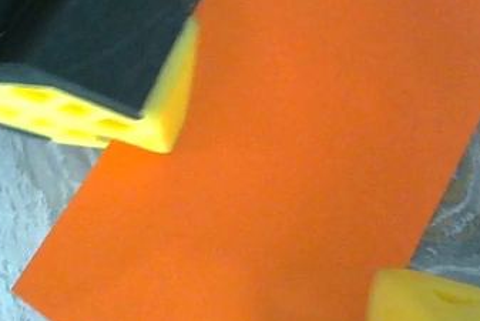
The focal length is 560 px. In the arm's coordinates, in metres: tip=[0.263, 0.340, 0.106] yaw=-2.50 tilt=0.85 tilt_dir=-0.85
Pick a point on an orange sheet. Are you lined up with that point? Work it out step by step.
Orange sheet: at (211, 266)
Spot straight below the gripper: (190, 310)
Offset right in the picture ~ 0.006 m
Offset up in the picture ~ 0.012 m
Picture right, in the arm's axes = (cos(yaw), sin(yaw)) = (cos(-2.50), sin(-2.50)) = (-0.801, -0.598)
Picture up, in the arm's axes = (-sin(yaw), cos(yaw)) = (0.598, -0.801)
Move = offset right * picture right + offset up * picture up = 0.006 * (-0.801, -0.598) + 0.012 * (0.598, -0.801) = (0.002, -0.013) m
Goal = tip + move = (0.263, 0.340) + (0.002, -0.013) = (0.265, 0.327) m
Distance to move = sqrt(0.002**2 + (-0.013)**2) = 0.013 m
Lined up (within 0.02 m)? 0.013 < 0.02, so yes
